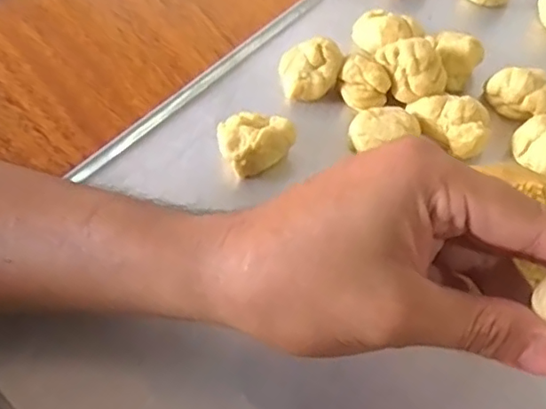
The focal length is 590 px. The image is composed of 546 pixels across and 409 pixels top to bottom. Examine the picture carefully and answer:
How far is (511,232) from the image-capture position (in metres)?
0.193

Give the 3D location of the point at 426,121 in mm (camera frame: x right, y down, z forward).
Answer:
(92, -49, 349)

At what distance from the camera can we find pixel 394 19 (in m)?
0.378

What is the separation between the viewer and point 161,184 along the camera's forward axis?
339mm

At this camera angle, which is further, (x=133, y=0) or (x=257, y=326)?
(x=133, y=0)

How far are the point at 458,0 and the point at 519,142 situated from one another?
0.495 ft

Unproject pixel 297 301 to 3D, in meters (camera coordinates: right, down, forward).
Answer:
(0.008, 0.033, 0.195)

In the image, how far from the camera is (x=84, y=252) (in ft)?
0.740

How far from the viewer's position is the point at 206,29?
41.4cm

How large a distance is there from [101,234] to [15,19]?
0.270 meters

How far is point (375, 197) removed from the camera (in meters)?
0.192

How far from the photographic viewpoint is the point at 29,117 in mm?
370

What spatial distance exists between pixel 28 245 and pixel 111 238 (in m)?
0.037

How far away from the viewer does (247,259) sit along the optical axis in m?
0.204

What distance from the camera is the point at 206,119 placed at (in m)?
0.370

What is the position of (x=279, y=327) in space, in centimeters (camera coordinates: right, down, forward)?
(0.2, 4.2, 19.8)

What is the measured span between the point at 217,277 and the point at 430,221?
3.02 inches

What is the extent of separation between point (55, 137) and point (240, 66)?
4.92 inches

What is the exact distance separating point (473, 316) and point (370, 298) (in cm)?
3.7
